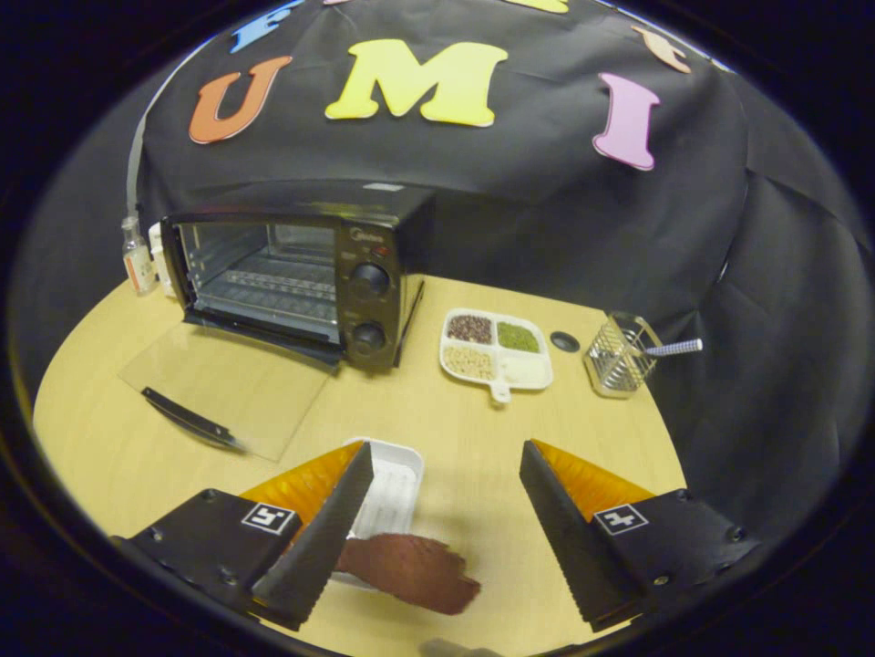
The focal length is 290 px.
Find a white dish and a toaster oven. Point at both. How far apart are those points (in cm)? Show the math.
White dish: pixel (521, 368), depth ~ 37.5 cm
Toaster oven: pixel (294, 256), depth ~ 46.5 cm
Difference in the image plane ~ 43.3 cm
Depth difference = 46.5 - 37.5 = 9.0 cm
Total distance = sqrt(difference in the image plane**2 + depth difference**2) = sqrt(43.3**2 + 9.0**2) = 44.2 cm
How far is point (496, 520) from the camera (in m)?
0.201
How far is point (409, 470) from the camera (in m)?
0.235
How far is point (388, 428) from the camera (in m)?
0.284
